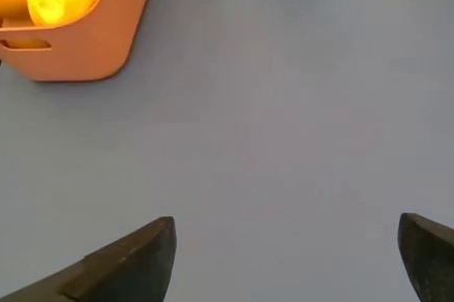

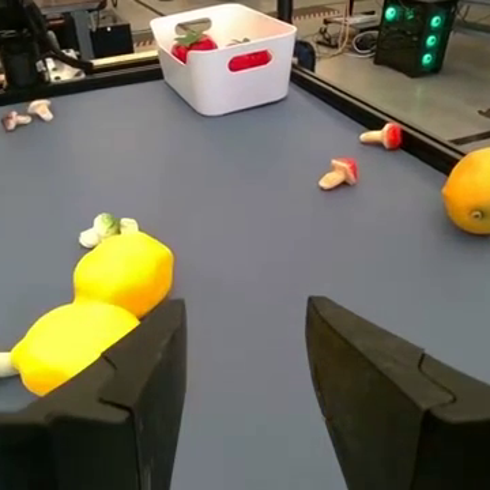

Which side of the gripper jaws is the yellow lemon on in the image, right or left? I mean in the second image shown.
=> Right.
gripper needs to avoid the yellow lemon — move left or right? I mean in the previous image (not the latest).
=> Right.
